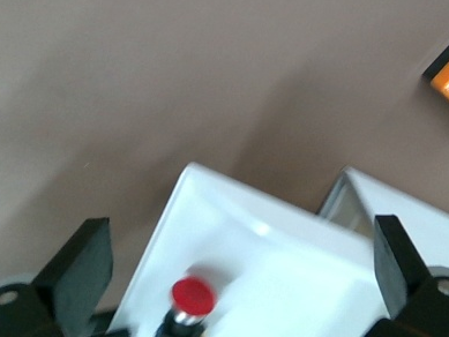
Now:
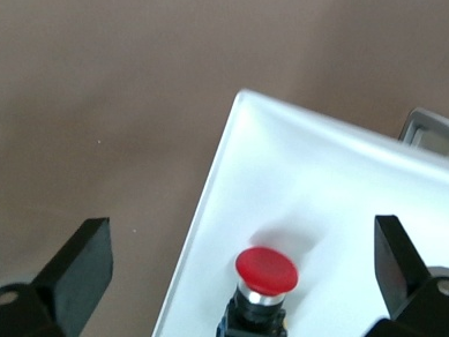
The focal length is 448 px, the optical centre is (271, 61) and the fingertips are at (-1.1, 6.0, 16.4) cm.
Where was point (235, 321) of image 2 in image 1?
[165, 331]
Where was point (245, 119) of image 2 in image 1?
[188, 190]
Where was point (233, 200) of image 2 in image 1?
[175, 243]
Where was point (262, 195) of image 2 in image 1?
[197, 241]
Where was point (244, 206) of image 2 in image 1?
[182, 249]
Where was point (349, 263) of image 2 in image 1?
[255, 298]
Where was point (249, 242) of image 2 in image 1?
[184, 274]
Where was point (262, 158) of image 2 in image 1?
[199, 216]
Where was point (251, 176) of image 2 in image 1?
[189, 228]
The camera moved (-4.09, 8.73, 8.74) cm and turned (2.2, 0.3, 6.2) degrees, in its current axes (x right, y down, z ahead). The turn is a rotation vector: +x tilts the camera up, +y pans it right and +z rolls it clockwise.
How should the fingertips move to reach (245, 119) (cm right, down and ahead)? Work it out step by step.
Match in image 1: (188, 190)
Lens distortion: small
With the camera's turn undone = (188, 190) rotated by (-2.2, -0.3, -6.2) degrees = (200, 217)
Parallax in y = 217 - 119 = 98 px
Pixels from centre = 217 - 61 = 156 px
Depth = (focal length * move down - pixels from centre * move ahead) / parallax = (448 * 8.73 - 156 * 8.74) / 98 = (3911.04 - 1363.44) / 98 = 2547.6 / 98 = 26.0 cm
Right of the camera = (x - centre x) * depth / focal length = (245 - 271) * 26.0 / 448 = -1.5 cm
Down from the camera = (y - centre y) * depth / focal length = (119 - 61) * 26.0 / 448 = 3.4 cm
From the fingertips = (right, down, depth) - fingertips = (-1.5, 3.4, 26.0) - (-1.1, 6.0, 16.4) = (-0.4, -2.6, 9.6) cm
Would closing now pinch that exact spot? no
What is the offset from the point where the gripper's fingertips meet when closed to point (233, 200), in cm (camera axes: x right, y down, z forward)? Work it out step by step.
Match in image 1: (175, 243)
Lens distortion: small
With the camera's turn undone = (175, 243) rotated by (-2.2, -0.3, -6.2) degrees = (192, 273)
Parallax in y = 273 - 200 = 73 px
Pixels from centre = 273 - 61 = 212 px
Depth = (focal length * move down - pixels from centre * move ahead) / parallax = (448 * 8.73 - 212 * 8.74) / 73 = (3911.04 - 1852.88) / 73 = 2058.16 / 73 = 28.2 cm
Right of the camera = (x - centre x) * depth / focal length = (233 - 271) * 28.2 / 448 = -2.4 cm
Down from the camera = (y - centre y) * depth / focal length = (200 - 61) * 28.2 / 448 = 8.7 cm
From the fingertips = (right, down, depth) - fingertips = (-2.4, 8.7, 28.2) - (-1.1, 6.0, 16.4) = (-1.3, 2.7, 11.8) cm
Would closing now pinch that exact spot? no
